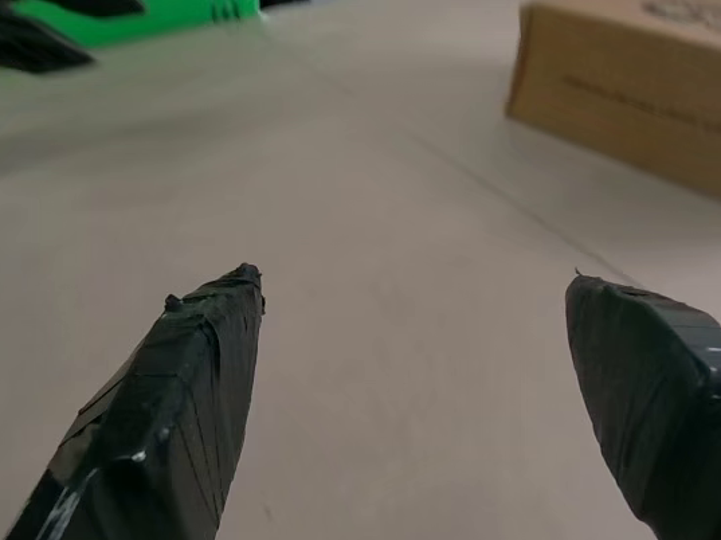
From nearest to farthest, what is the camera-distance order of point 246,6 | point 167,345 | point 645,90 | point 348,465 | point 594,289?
point 167,345
point 594,289
point 348,465
point 645,90
point 246,6

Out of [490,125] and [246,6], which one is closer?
[490,125]

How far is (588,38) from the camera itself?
30.2cm

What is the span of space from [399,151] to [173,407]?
0.985ft

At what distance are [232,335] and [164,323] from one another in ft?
0.039

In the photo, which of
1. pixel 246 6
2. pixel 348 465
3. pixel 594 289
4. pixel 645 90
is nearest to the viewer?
pixel 594 289

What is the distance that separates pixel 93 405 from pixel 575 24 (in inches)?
13.06

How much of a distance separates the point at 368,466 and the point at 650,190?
234mm

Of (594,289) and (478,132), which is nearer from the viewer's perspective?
(594,289)

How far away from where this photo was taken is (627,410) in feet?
0.260

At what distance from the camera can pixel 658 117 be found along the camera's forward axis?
0.952 ft

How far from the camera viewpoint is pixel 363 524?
0.148 m

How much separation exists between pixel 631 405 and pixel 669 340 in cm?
1.3

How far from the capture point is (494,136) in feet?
1.163

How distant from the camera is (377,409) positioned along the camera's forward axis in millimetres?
193

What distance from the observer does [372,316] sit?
0.231 meters

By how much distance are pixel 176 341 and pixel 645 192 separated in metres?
0.298

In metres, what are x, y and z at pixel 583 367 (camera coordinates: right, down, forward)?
(0.040, 0.018, 0.096)

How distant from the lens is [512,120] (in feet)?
1.209

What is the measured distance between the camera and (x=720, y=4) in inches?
12.09

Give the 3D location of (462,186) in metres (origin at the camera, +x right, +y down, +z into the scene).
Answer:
(0.060, -0.050, 0.310)

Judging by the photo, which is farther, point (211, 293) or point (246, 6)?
point (246, 6)

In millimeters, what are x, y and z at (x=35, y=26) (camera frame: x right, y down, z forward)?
(-172, -129, 271)
